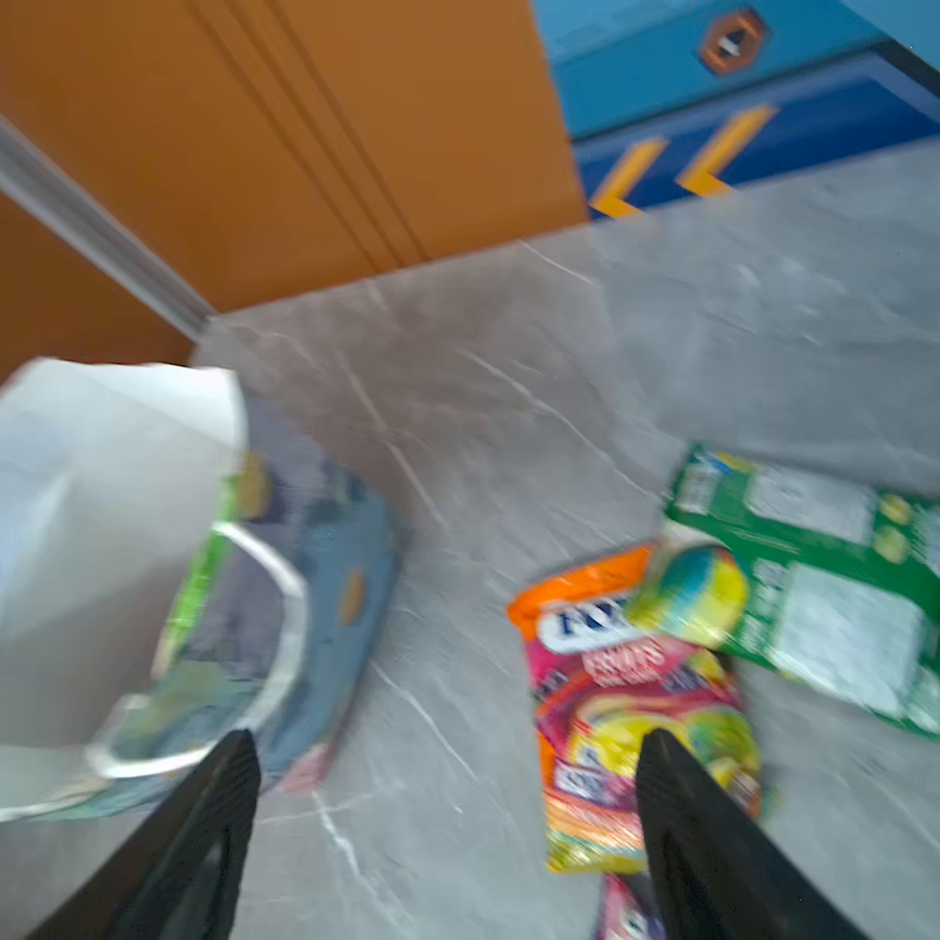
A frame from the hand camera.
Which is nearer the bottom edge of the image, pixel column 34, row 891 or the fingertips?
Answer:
pixel column 34, row 891
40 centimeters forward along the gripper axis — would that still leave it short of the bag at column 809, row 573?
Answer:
no
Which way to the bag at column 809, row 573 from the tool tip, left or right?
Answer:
right
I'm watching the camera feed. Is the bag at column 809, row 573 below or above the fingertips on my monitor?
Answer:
above
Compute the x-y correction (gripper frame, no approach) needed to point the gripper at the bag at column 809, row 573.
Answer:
right 20.5 centimeters / down 9.9 centimeters
